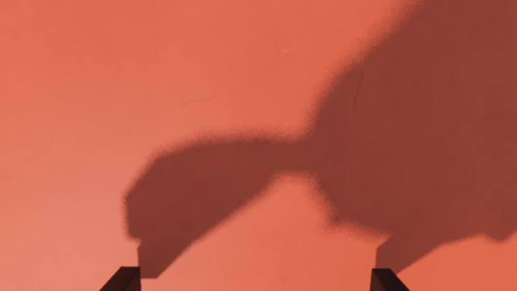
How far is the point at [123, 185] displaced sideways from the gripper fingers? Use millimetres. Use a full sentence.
For the fingers to line up with the point at [123, 185], the hand should shift 41mm to the left.
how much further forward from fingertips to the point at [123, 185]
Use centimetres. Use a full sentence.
Looking down the gripper's axis, the fingertips are behind the point at [123, 185] by 0.6cm.
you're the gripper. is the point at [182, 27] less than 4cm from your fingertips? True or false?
False.
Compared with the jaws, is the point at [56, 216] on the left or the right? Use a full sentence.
Measured against the claw, the point at [56, 216] lies left.
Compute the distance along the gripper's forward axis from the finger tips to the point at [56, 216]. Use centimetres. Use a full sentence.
The point at [56, 216] lies ahead of the gripper tips, along the gripper axis, by 0.6cm.
